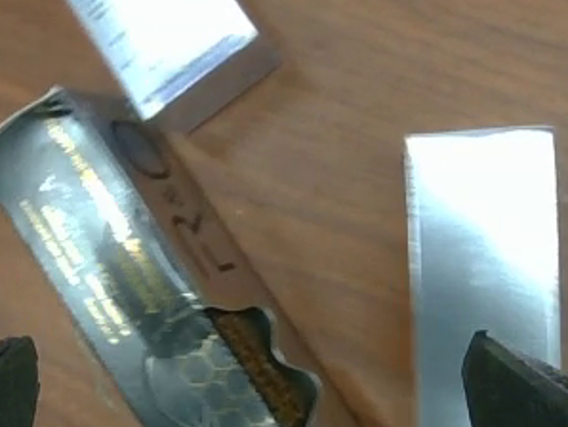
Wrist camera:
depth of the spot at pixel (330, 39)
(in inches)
10.2 inches
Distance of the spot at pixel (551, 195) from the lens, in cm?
20.2 centimetres
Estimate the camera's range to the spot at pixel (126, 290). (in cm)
22.2 centimetres
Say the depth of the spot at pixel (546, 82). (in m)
0.244 metres
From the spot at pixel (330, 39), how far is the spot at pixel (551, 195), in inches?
3.8 inches
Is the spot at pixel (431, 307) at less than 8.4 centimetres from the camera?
No
